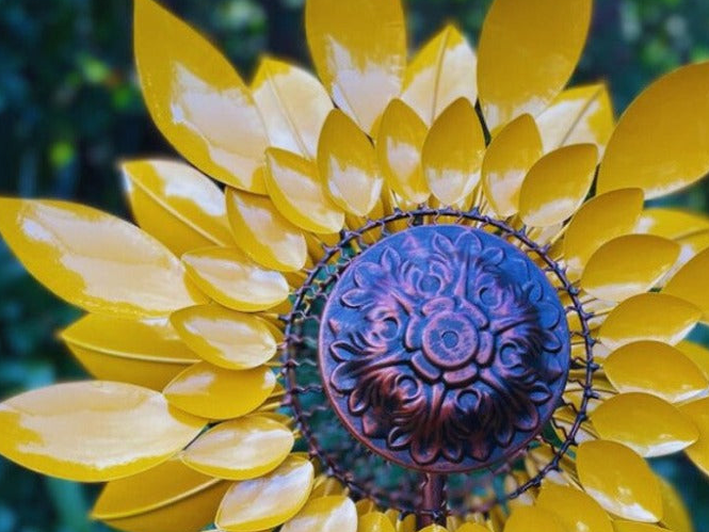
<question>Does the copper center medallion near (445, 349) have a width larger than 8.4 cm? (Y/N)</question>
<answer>Y</answer>
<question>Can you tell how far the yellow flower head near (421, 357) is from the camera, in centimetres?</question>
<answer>79.2 cm from the camera.</answer>
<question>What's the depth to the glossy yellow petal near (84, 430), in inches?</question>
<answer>Depth: 32.4 in.</answer>
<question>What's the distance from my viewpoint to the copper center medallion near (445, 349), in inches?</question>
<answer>About 31.2 in.</answer>
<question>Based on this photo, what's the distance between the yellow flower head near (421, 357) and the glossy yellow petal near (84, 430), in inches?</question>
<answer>I'd say 8.0 in.</answer>
